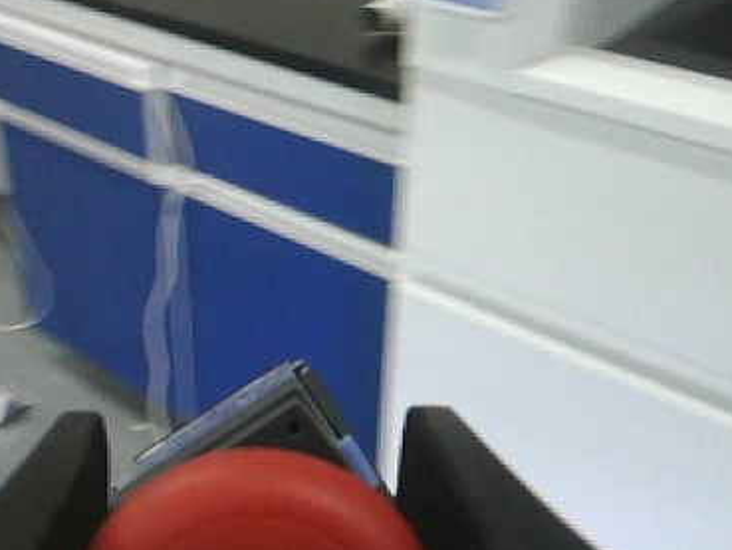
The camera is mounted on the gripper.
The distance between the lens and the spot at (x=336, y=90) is 42 inches.
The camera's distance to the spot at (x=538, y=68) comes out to 31 inches.
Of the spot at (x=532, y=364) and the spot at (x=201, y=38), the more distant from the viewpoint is the spot at (x=201, y=38).
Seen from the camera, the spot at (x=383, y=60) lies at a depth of 42 inches.
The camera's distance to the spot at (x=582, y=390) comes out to 37 inches.
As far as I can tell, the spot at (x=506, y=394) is 39 inches from the camera.
